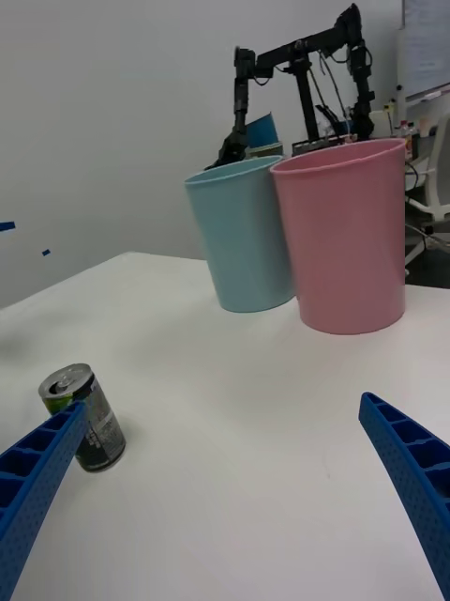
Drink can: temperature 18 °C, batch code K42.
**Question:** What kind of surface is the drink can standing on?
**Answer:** It is standing on a smooth white tabletop.

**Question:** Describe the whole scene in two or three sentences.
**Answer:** A light blue bin and a pink bin stand side by side on a white table, with a small drink can on the left nearer the camera. Blue gripper fingers show at the lower left and right edges. Black robotic-looking equipment and part of a white chair are visible in the background.

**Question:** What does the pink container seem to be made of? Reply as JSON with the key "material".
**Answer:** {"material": "plastic"}

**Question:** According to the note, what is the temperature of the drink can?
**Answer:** The drink can's temperature is 18 °C.

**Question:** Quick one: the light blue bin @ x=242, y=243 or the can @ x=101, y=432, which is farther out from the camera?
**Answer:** the light blue bin

